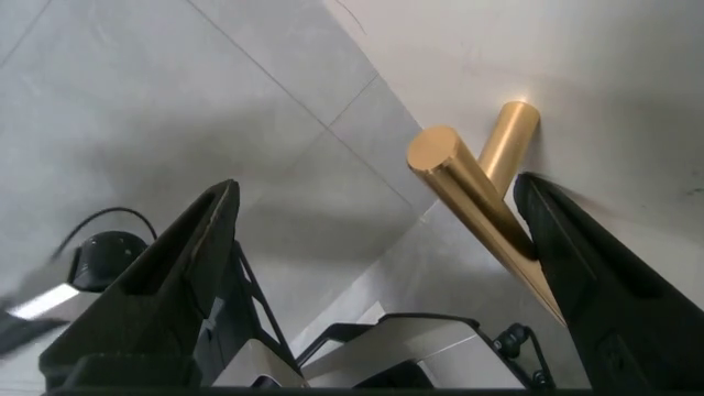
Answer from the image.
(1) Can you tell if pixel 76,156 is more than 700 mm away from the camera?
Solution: No
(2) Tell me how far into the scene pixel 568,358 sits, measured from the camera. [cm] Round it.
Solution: ~63 cm
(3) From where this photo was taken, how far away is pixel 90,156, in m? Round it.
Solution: ~0.55 m
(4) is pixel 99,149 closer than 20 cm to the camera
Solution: No
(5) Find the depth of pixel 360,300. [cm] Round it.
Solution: ~94 cm
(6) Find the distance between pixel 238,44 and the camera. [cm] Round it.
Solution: ~53 cm
